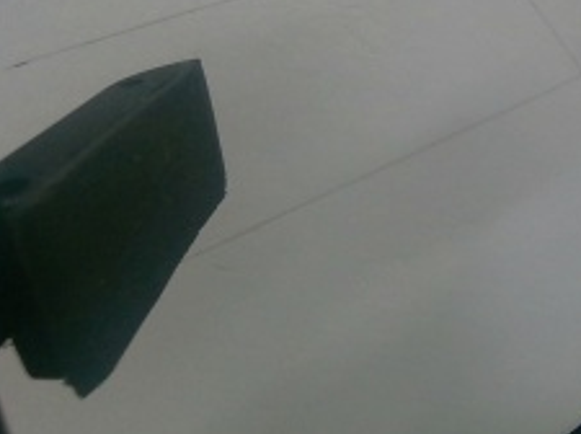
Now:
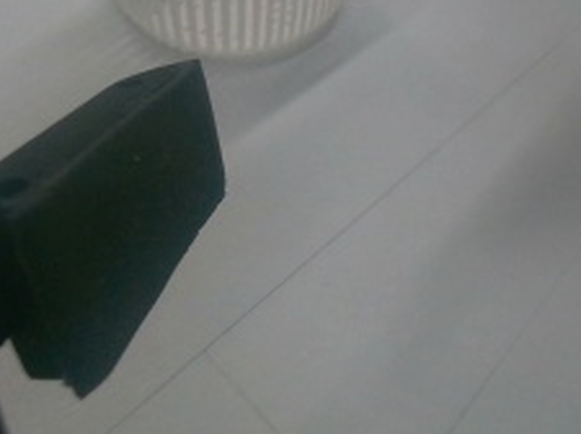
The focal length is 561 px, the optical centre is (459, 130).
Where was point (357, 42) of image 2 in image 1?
out of view
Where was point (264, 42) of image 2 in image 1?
out of view
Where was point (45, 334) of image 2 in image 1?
on the gripper
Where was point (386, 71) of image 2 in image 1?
out of view
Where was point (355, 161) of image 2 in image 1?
out of view
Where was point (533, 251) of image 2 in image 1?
out of view
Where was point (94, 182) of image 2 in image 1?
on the gripper
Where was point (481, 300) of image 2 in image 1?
out of view
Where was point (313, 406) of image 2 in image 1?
out of view
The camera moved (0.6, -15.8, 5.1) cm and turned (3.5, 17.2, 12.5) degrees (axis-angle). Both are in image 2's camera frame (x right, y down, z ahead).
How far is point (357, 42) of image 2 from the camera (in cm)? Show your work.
Same point in image 1: out of view, so can't triangulate
Estimated depth ≈ 32.6 cm
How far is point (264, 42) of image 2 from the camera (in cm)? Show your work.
Same point in image 1: out of view, so can't triangulate
Estimated depth ≈ 28.6 cm
